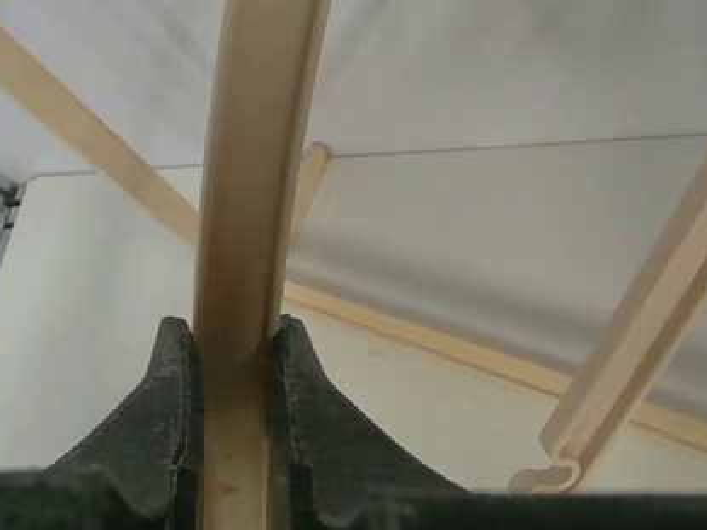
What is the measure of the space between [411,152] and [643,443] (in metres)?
0.286

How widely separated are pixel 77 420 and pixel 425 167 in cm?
38.7

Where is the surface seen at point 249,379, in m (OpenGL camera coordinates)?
(-0.016, -0.017, -0.108)

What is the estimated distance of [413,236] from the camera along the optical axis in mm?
606

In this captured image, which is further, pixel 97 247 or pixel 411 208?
pixel 97 247

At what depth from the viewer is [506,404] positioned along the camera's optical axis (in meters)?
0.531

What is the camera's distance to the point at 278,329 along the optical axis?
12.8 centimetres

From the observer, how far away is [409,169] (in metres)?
0.630

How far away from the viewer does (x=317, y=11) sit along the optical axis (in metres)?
0.102

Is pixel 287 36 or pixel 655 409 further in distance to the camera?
pixel 655 409

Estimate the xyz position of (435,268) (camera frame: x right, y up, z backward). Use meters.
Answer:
(0.061, -0.002, -0.589)

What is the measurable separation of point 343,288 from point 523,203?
15.5 cm

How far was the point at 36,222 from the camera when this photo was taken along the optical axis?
30.50 inches

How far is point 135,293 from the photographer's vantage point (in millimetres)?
687

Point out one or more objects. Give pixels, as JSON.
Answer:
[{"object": "pale wooden hanger", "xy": [273, 92]}]

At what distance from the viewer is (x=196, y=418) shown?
0.311 feet

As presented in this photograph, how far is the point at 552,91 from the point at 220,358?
0.462 metres

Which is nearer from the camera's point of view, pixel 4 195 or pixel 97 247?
pixel 97 247
